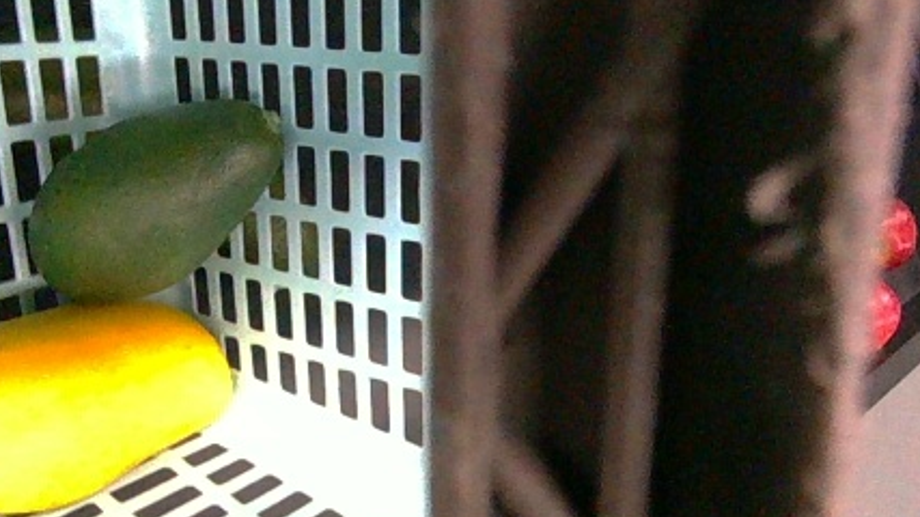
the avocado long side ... 88 millimeters
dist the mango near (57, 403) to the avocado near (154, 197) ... 70 millimeters
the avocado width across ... 53 millimeters
